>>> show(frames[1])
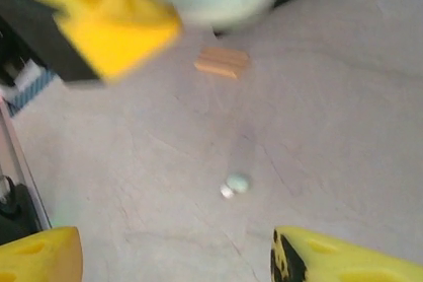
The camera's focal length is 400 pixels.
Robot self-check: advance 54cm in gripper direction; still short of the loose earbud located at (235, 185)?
No

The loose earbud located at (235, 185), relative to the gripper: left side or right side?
Right

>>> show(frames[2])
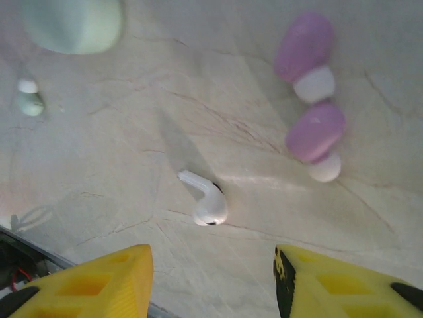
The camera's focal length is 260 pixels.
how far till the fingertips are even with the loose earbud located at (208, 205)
About 3.4cm

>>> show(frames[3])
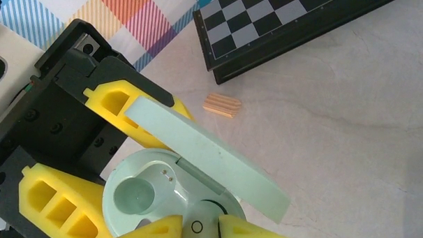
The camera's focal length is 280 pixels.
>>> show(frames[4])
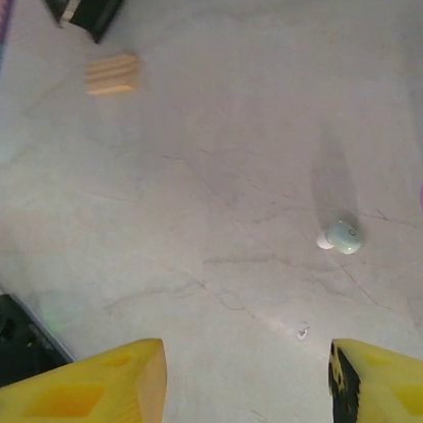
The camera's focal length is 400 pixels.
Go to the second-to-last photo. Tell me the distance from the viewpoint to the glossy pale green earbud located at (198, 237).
About 9.3cm

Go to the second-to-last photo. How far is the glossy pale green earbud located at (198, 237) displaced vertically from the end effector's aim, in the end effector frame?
Down 0.3cm

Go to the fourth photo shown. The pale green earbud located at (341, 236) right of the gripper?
Yes

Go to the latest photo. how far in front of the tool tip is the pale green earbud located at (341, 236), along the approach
About 14.6cm

